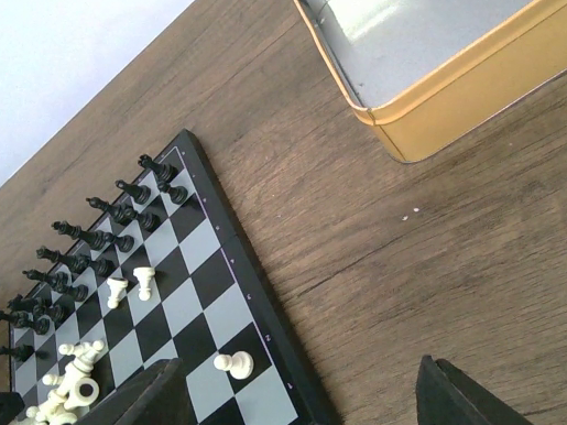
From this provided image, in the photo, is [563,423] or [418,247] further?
[418,247]

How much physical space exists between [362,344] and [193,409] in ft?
0.382

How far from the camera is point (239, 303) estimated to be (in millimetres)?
276

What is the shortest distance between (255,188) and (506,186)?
0.579 feet

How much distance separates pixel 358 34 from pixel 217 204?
16.8cm

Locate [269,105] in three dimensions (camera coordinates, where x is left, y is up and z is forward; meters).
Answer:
(0.012, 0.089, 0.361)

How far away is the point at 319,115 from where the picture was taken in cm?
32.2

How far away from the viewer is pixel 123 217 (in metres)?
0.384

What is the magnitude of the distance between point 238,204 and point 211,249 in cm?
4.5

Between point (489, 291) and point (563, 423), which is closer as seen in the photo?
point (563, 423)

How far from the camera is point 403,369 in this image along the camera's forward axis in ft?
0.714

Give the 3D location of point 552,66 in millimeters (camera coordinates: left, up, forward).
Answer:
(-140, 76, 222)

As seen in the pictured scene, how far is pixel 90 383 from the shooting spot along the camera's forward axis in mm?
319

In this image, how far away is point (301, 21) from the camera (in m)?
0.379

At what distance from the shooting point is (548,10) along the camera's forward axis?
0.194m

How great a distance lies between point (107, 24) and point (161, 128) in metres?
0.199

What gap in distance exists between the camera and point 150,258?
1.139 ft

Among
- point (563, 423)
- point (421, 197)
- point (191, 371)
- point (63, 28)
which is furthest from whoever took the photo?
point (63, 28)

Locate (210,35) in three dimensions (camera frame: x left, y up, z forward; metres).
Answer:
(0.076, 0.185, 0.460)

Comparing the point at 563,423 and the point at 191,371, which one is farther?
the point at 191,371

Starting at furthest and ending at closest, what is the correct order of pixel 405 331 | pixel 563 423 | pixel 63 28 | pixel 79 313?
pixel 63 28, pixel 79 313, pixel 405 331, pixel 563 423

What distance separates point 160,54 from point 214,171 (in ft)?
0.751

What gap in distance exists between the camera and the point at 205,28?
1.549 feet
